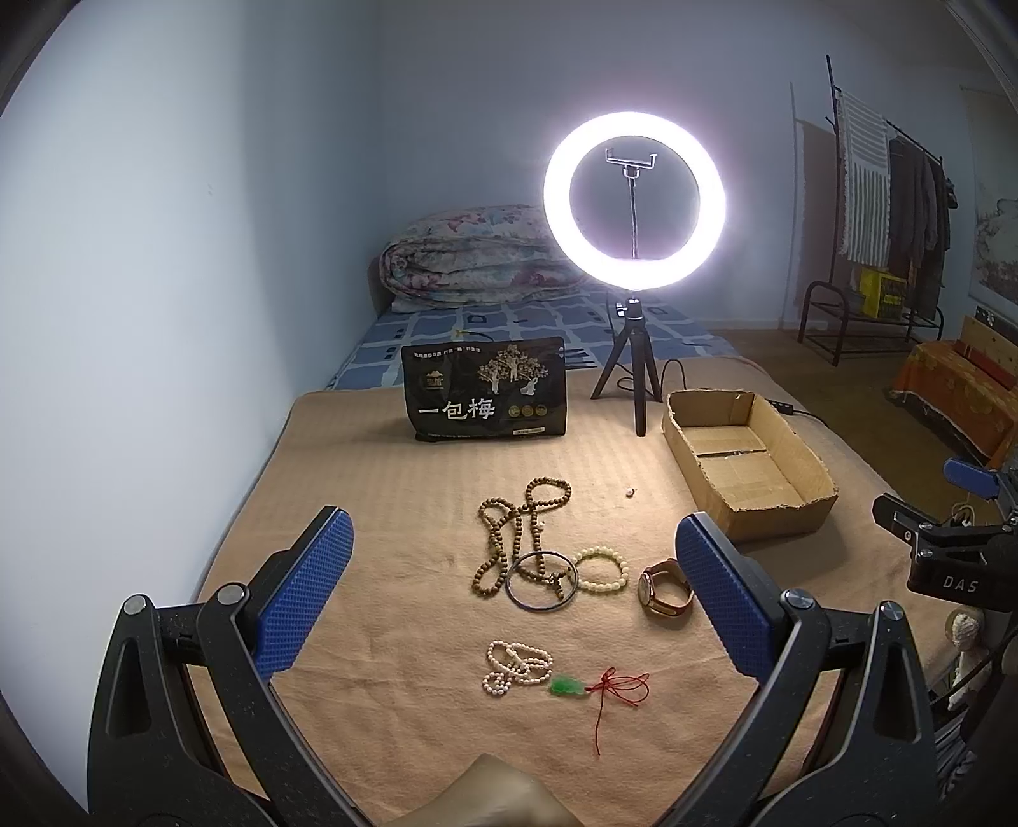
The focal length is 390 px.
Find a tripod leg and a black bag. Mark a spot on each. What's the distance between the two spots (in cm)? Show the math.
Tripod leg: pixel (623, 334), depth ≈ 59.1 cm
Black bag: pixel (464, 389), depth ≈ 56.5 cm
Gap in the image plane ≈ 25.9 cm
Depth gap = 59.1 − 56.5 = 2.6 cm
Distance = √(gap in the image plane² + depth gap²) = √(25.9² + 2.6²) = 26.0 cm
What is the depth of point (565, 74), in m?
1.262
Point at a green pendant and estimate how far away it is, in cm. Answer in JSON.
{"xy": [564, 684], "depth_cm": 26.1}
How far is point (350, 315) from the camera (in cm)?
102.5
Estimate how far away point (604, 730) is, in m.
0.219
